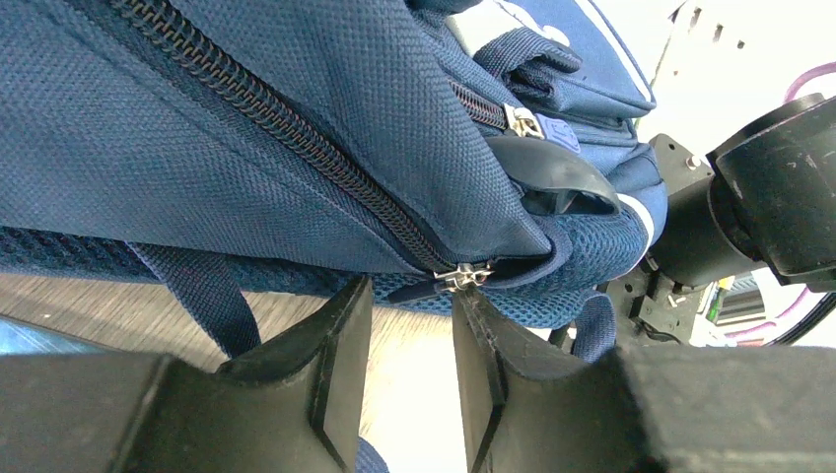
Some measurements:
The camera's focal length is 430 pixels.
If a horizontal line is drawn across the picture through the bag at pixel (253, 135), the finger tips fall below it.
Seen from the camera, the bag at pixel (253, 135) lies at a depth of 8.0 cm.
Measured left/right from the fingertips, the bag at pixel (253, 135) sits 2.8 cm to the left.
